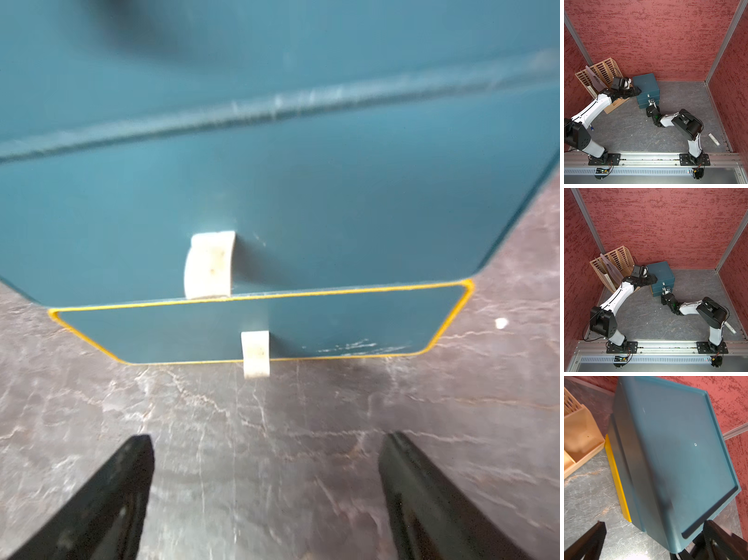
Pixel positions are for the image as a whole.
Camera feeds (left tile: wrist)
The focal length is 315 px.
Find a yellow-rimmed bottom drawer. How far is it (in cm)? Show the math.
Pixel: (328, 329)
Endpoints: (88, 342), (454, 316)
Size in the image = sqrt((454 - 88)^2 + (342 - 316)^2) = 367 px
Real size: about 18.8 cm
Distance = focal length * real size / size in the image = 315 * 18.8 / 367 = 16.1 cm
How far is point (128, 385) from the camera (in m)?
0.20
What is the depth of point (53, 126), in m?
0.07
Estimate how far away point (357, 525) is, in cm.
14.6
